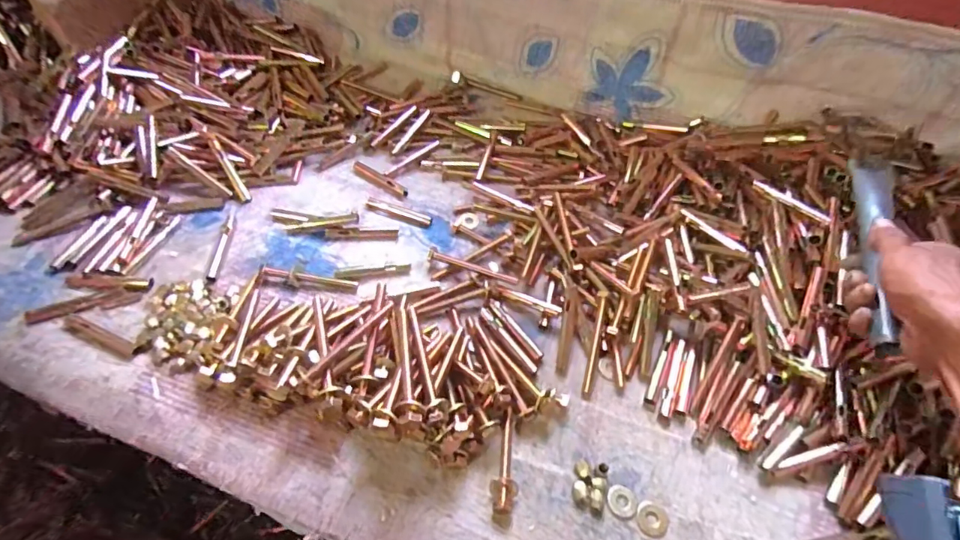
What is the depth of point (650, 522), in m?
0.397
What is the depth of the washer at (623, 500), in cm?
40.2
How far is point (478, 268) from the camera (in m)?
0.514
